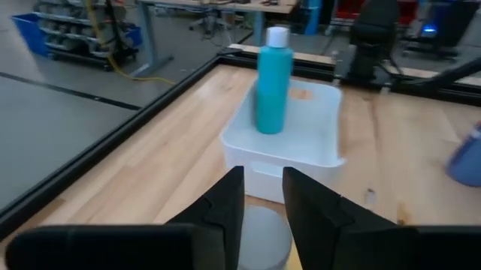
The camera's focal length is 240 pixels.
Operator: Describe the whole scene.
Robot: A teal bottle stands in a white plastic bin on a light wooden table, with black gripper fingers in the foreground. A round, pale object sits just beyond the fingers, and part of a blue object shows at the right edge. Behind the table is a blurry workspace with a grey floor, bins and another table.
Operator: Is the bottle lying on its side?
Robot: No, it's upright.
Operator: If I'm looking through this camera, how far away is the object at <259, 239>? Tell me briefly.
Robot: 91 mm from the camera.
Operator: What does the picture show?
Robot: A black gripper facing a white bin with a teal bottle in it on a wooden table.
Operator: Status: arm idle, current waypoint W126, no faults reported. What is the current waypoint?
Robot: W126
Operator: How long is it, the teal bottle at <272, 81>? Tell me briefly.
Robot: That's around 164 mm.
